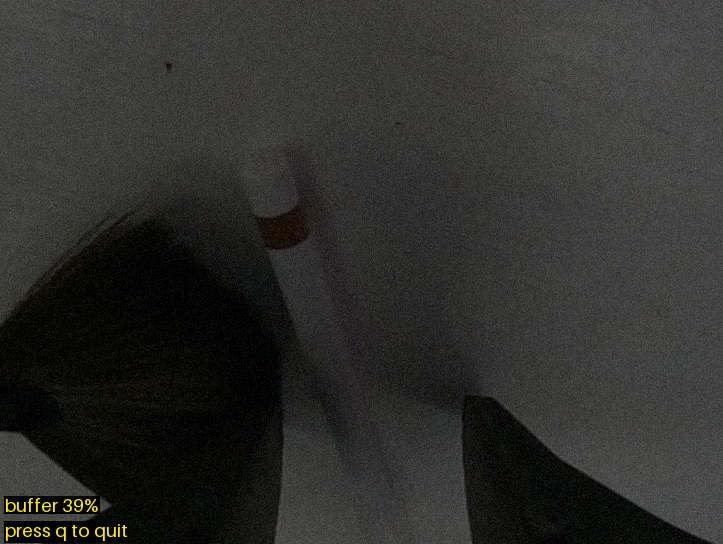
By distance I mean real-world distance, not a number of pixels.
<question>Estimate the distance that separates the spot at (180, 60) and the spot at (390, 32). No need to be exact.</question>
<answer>1in</answer>
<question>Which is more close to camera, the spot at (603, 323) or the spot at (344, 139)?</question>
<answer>the spot at (344, 139)</answer>
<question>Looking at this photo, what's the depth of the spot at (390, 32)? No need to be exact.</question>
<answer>4in</answer>
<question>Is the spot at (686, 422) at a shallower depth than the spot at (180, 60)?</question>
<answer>no</answer>
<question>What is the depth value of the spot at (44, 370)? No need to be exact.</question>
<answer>5in</answer>
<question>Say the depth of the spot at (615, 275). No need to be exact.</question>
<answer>5in</answer>
